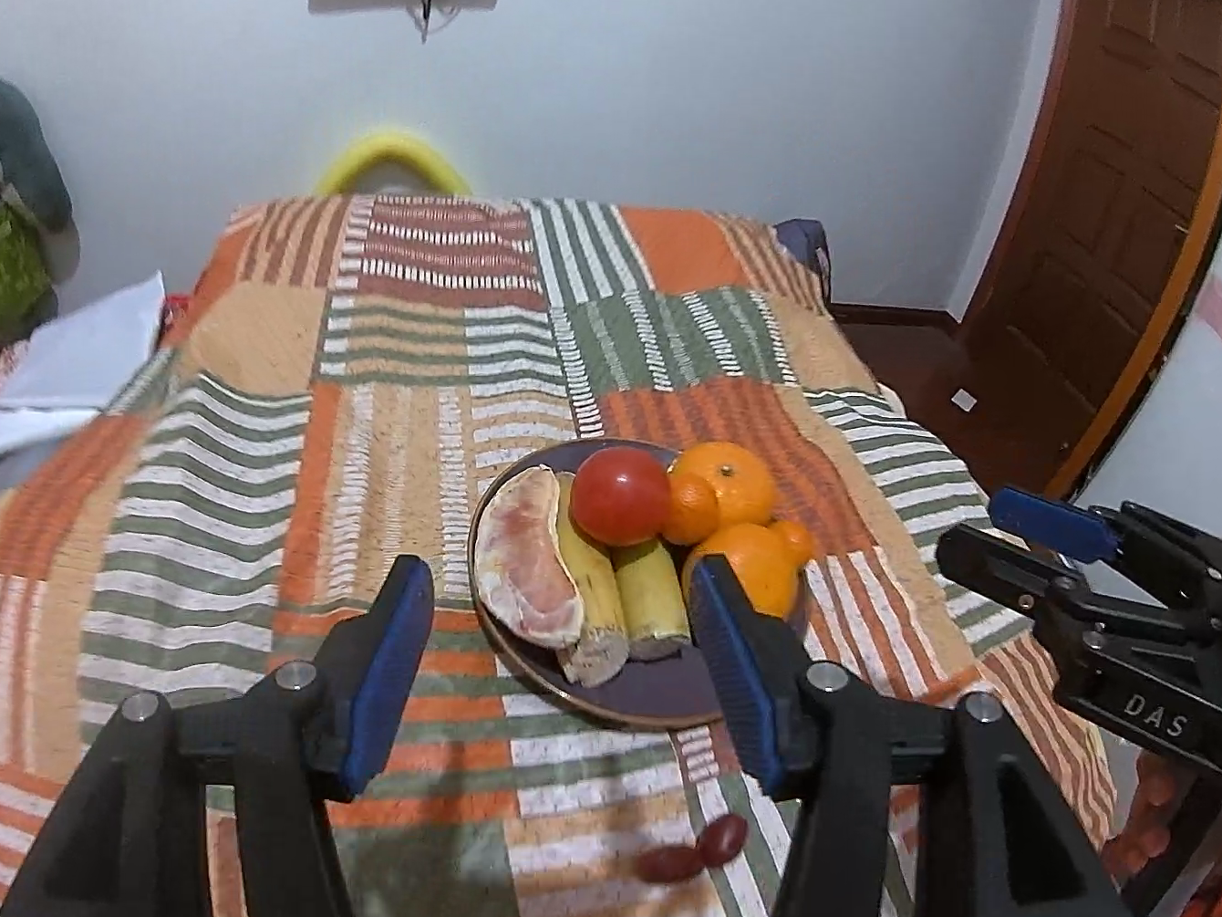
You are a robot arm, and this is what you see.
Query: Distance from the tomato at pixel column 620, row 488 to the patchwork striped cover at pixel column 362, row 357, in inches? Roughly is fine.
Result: 10in
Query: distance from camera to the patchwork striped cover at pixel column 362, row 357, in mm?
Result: 413mm
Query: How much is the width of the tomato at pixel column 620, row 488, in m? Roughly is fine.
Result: 0.05m
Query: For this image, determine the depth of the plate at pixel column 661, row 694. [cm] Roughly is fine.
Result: 24cm
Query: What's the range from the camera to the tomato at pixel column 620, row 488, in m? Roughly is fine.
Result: 0.25m
